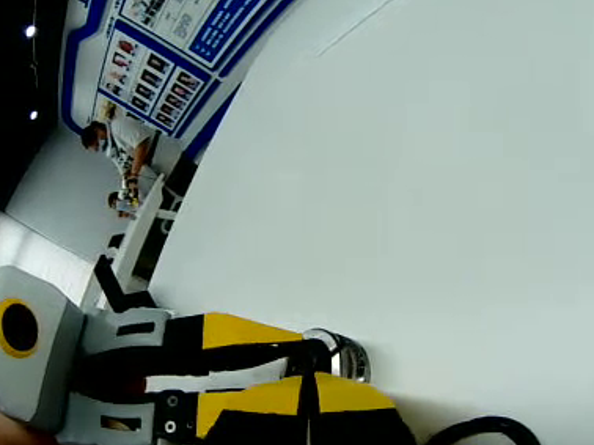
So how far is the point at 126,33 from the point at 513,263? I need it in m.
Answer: 3.163
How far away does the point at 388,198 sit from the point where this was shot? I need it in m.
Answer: 0.179
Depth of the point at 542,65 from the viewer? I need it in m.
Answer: 0.121
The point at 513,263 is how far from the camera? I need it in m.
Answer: 0.103
